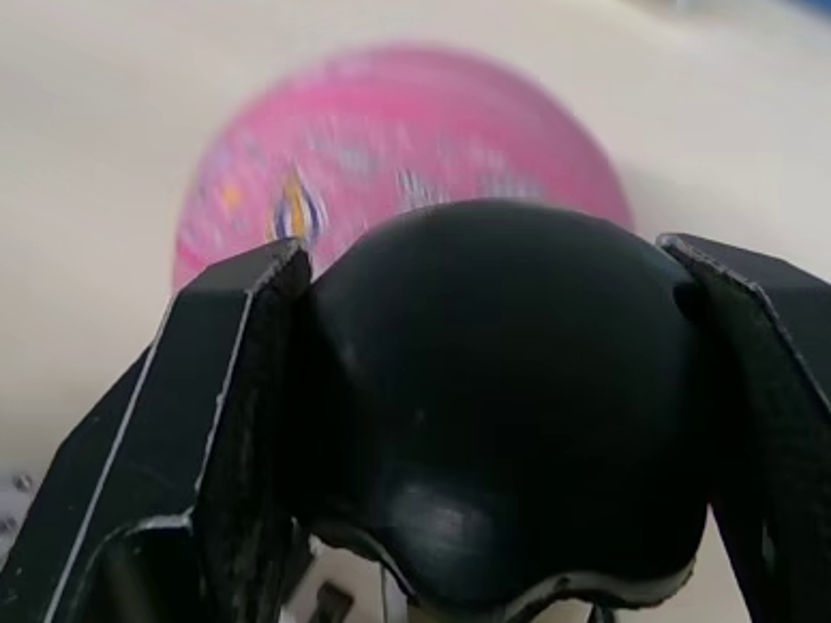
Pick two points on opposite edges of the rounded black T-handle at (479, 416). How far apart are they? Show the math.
Physical span ≈ 3.8 cm
Opposite edges: (288, 407), (697, 427)
Apparent span = √((697 - 288)² + (427 - 407)²) = 409 px
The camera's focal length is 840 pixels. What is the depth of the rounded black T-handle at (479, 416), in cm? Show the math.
Depth = focal length × physical span / apparent span = 840 × 3.8 / 409 = 7.8 cm
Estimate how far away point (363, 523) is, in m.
0.072
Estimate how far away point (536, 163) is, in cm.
28.0
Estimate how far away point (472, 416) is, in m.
0.072
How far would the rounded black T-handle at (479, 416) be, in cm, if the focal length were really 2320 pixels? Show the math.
Depth = focal length × physical span / apparent span = 2320 × 3.8 / 409 = 21.6 cm
